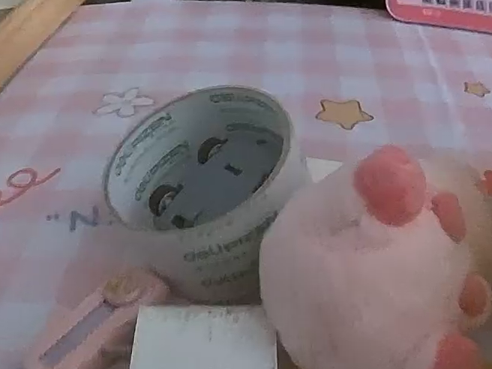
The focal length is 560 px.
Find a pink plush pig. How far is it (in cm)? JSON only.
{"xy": [374, 292], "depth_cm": 16.0}
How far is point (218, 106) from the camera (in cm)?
24.1
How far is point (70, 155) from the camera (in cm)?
32.4
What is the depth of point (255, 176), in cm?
22.2
